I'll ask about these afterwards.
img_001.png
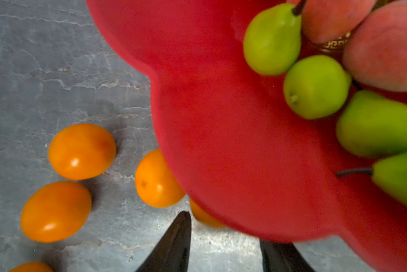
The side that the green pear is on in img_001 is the right.
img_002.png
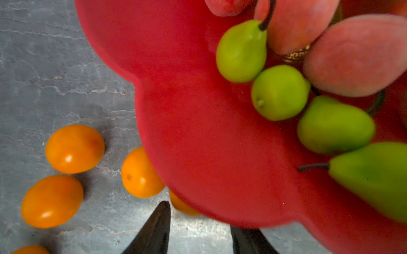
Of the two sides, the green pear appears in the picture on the right.
